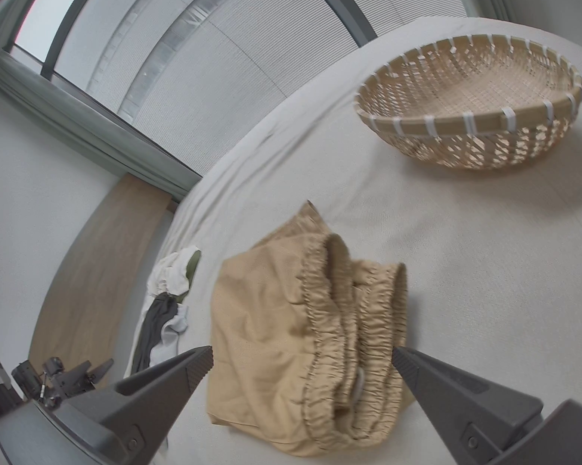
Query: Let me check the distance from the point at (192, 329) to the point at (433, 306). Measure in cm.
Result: About 43.9 cm
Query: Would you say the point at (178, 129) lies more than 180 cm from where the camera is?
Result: Nope
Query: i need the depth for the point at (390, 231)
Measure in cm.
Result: About 17.9 cm
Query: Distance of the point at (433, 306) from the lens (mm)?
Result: About 120 mm
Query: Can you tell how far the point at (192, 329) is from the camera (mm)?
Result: About 366 mm
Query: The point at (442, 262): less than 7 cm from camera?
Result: Nope
